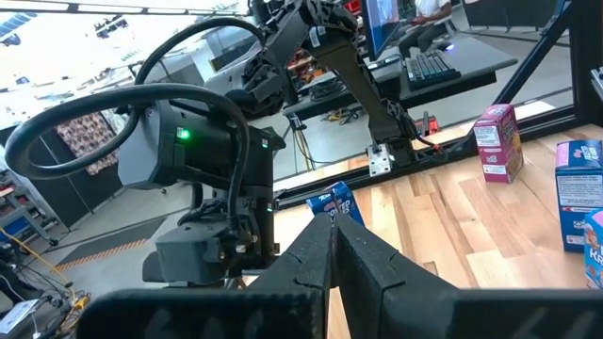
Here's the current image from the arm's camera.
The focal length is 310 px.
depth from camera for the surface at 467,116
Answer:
280.3 centimetres.
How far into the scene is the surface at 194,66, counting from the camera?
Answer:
It's about 525.2 centimetres away.
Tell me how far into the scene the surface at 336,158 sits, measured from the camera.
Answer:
About 327.0 centimetres from the camera.
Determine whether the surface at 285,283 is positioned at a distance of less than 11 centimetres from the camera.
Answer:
yes
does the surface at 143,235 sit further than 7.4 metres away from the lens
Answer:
no
